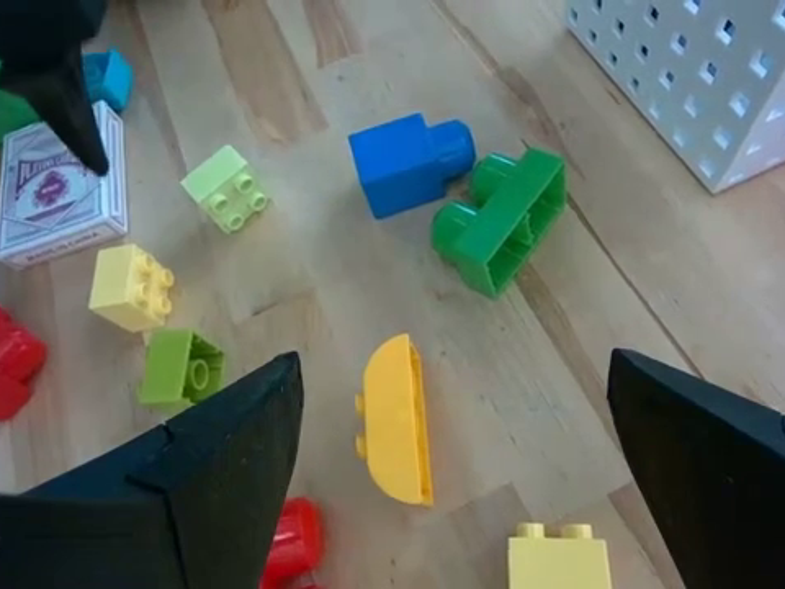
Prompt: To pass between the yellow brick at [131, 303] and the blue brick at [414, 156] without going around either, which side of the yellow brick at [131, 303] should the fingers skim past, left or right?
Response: Right.

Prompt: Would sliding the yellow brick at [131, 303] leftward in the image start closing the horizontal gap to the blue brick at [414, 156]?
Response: No.

